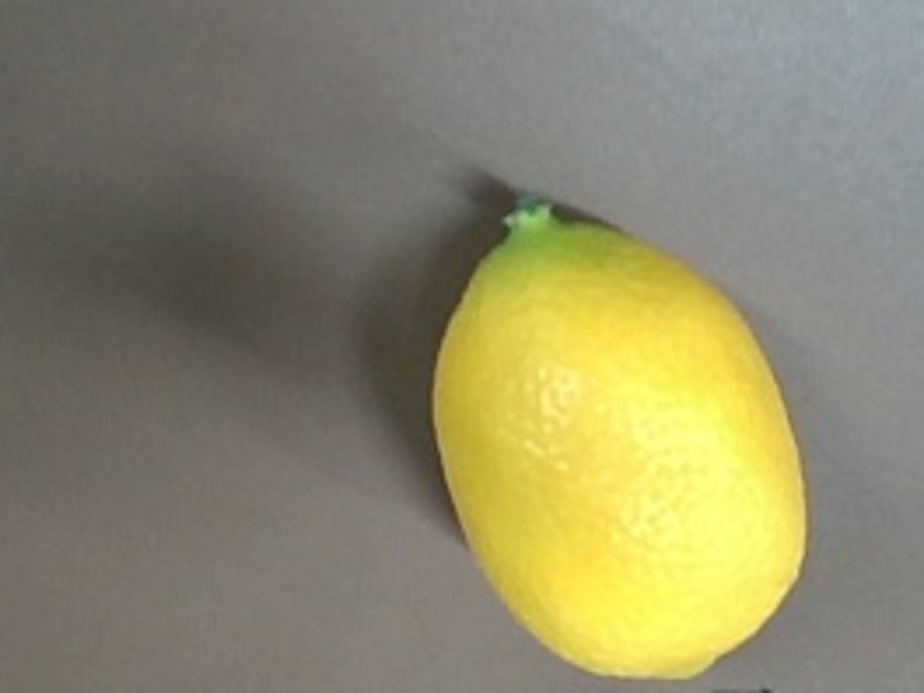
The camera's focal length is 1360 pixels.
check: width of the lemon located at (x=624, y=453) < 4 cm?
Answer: no
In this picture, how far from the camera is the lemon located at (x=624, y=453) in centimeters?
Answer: 22.7 cm
